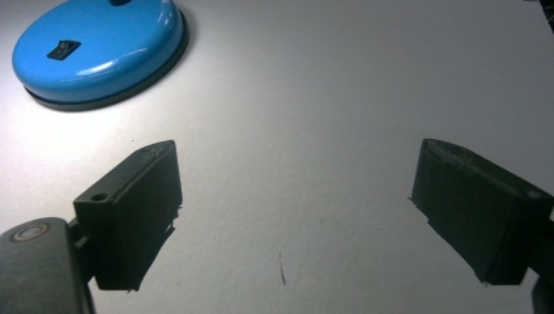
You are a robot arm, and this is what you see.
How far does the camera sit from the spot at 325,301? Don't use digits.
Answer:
thirteen centimetres
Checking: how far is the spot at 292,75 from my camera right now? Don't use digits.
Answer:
twenty-one centimetres
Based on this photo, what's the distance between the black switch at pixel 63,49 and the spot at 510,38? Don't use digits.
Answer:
thirty-four centimetres
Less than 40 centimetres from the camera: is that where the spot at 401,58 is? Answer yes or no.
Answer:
yes
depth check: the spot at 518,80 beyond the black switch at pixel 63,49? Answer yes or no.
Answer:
no
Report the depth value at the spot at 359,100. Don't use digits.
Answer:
nineteen centimetres
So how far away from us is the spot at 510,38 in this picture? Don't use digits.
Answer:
twenty-one centimetres
